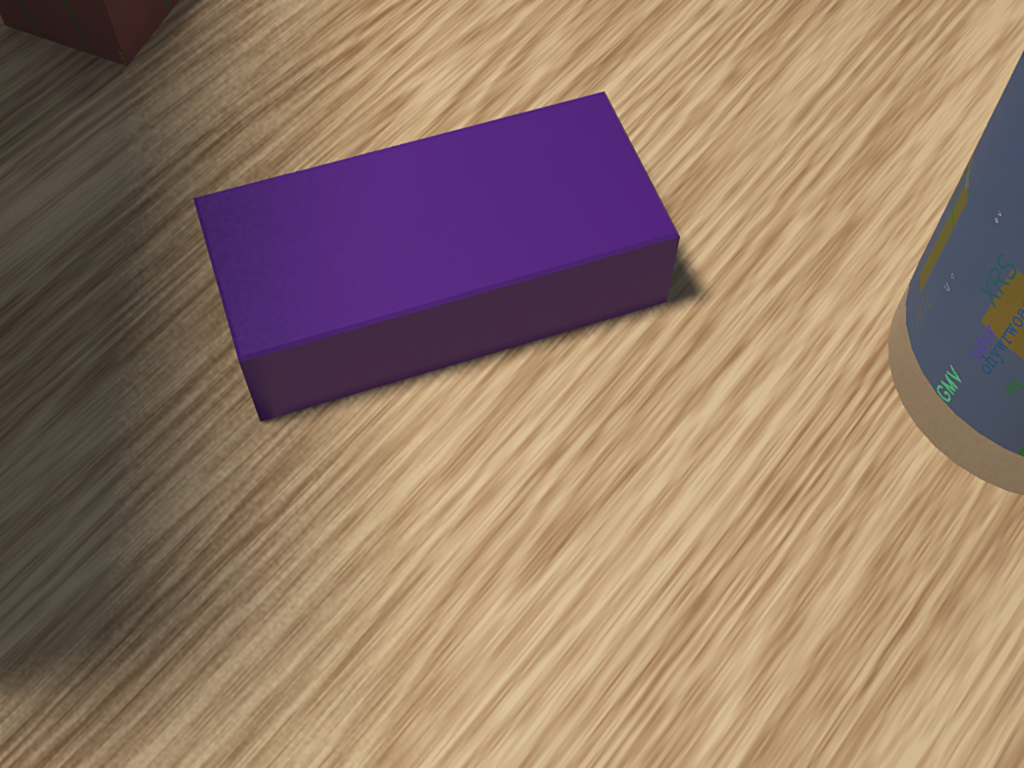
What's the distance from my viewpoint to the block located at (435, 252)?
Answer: It's about 0.268 m away.
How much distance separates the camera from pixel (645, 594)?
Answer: The camera is 0.258 m from pixel (645, 594).
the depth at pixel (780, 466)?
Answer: The depth is 0.273 m.
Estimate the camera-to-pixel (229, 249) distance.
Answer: 0.268 m, roughly.
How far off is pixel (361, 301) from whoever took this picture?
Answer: Around 0.262 m.
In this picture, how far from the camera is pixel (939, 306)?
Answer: Maybe 0.255 m.
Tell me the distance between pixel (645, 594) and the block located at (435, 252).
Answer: It comes to 0.086 m.
